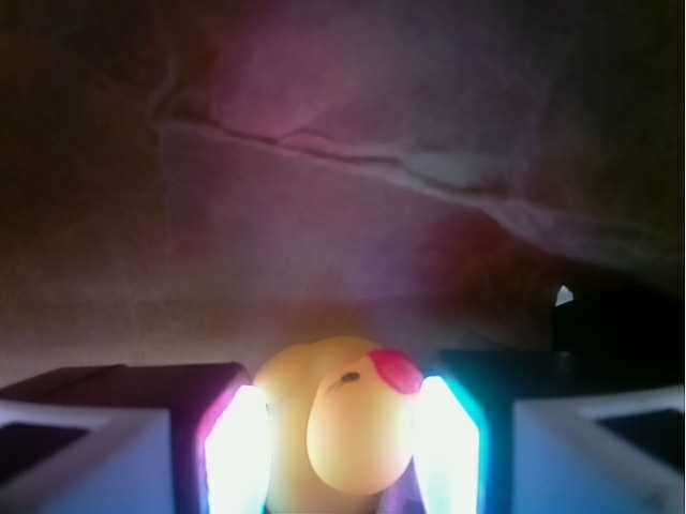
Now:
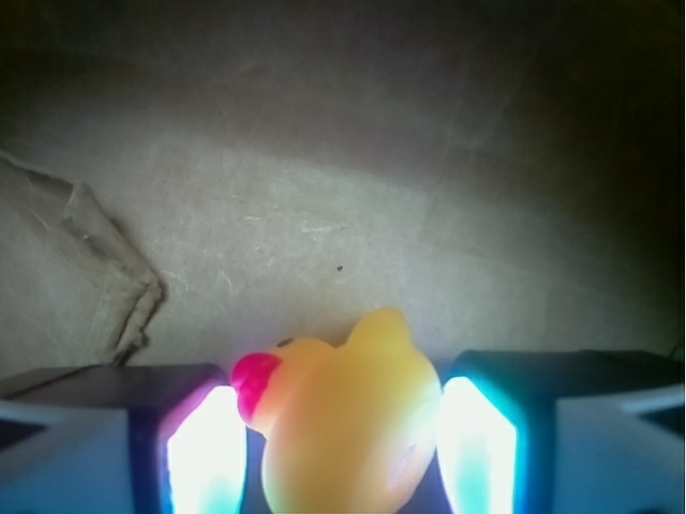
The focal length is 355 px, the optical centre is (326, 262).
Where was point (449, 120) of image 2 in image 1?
[123, 278]
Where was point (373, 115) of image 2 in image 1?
[48, 294]
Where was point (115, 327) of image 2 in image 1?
moved
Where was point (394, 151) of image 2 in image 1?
[82, 321]
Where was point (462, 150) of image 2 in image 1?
[150, 301]
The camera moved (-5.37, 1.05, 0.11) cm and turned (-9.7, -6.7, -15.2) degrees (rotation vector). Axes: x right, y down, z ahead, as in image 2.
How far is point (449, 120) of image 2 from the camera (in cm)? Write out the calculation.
Match in image 1: (123, 278)
Lens distortion: small
With the camera's turn undone = (123, 278) rotated by (9.7, 6.7, 15.2) degrees = (182, 172)
Parallax in x = 182 − 449 = -267 px
Pixels from centre = 182 − 326 = -144 px
Depth = (focal length × move right − pixels from centre × move ahead) / parallax = (355 × (-5.37) − (-144) × 0.11) / (-267) = (-1906.35 − (-15.84)) / (-267) = -1890.51 / (-267) = 7.1 cm
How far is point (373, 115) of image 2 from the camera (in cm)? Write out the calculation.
Match in image 1: (48, 294)
Lens distortion: too large to triangulate
Depth by eye ≈ 6.9 cm
